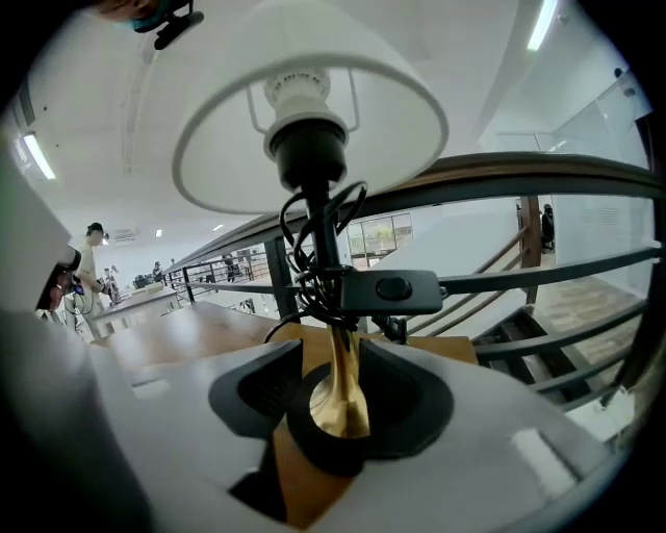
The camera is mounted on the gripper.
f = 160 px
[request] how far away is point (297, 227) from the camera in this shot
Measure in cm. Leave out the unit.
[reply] 38.6
